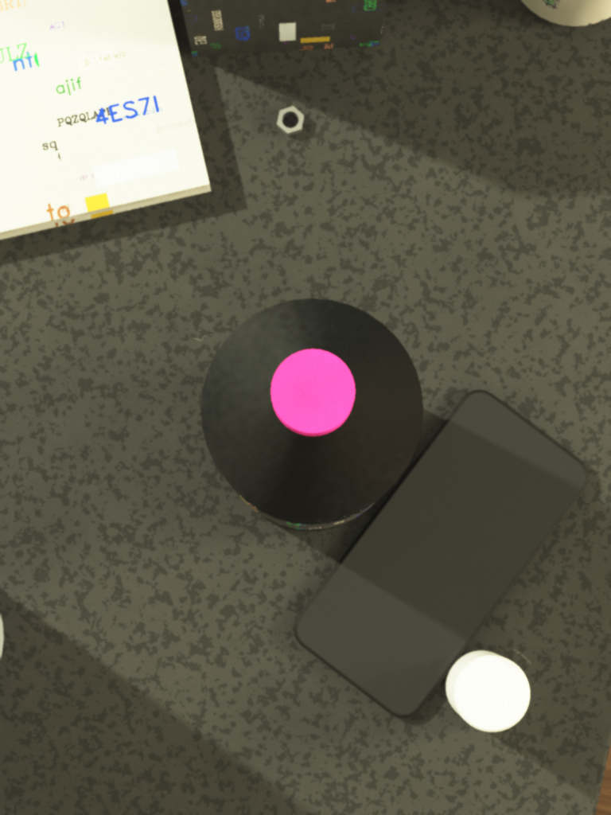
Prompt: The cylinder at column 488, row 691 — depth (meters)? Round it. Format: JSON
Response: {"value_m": 0.94}

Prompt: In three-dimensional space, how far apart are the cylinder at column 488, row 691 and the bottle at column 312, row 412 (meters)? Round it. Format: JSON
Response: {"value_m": 0.29}

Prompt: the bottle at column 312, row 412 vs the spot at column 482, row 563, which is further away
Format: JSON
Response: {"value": "spot at column 482, row 563"}

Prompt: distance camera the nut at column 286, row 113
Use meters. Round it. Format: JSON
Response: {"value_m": 1.01}

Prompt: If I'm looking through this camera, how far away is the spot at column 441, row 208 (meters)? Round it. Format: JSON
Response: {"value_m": 1.01}

